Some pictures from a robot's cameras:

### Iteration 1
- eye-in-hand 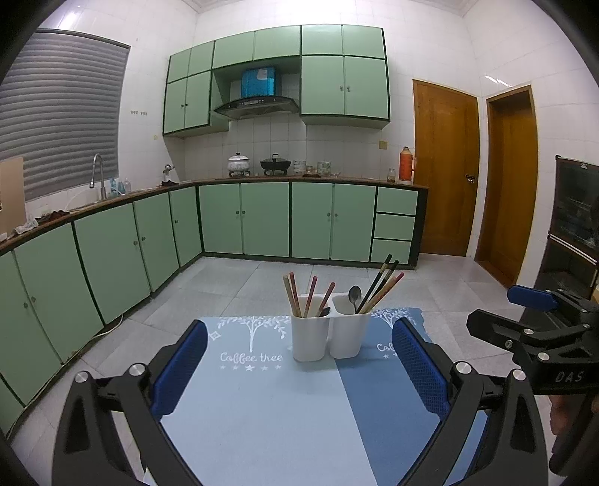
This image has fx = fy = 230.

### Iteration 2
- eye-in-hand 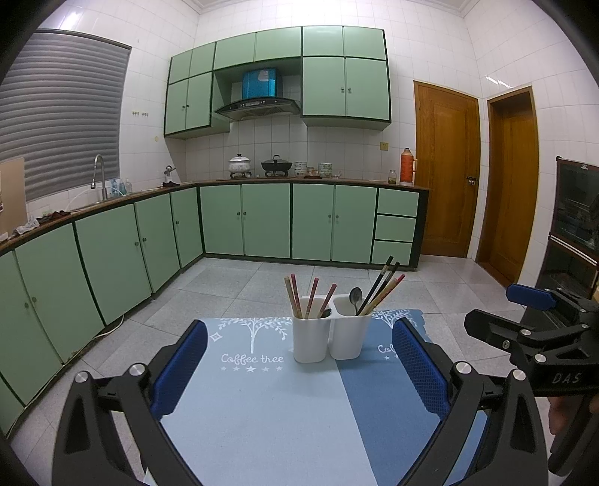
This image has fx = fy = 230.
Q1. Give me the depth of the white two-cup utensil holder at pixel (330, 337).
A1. 1.4 ft

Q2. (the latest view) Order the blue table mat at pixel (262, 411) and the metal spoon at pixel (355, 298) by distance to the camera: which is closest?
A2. The blue table mat

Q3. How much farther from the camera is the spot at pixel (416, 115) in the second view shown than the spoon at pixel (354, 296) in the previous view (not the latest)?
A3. 4.8 ft

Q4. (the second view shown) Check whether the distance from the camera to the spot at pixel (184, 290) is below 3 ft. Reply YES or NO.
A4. NO

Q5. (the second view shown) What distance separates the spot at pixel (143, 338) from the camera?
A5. 3.6 ft

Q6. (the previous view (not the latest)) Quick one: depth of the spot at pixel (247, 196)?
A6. 6.5 ft

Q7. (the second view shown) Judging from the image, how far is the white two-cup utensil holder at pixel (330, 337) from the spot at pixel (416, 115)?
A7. 8.2 ft

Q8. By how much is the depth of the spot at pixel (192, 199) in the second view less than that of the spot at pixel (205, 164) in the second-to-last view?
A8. 1.6 ft

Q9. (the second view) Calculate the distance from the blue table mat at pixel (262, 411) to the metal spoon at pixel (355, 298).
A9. 0.9 ft

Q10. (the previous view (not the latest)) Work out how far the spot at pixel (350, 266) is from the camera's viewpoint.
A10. 6.8 ft

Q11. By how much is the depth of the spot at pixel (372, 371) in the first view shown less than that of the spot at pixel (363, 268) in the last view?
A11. 5.4 ft

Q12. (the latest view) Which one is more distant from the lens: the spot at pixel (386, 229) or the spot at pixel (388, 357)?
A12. The spot at pixel (386, 229)

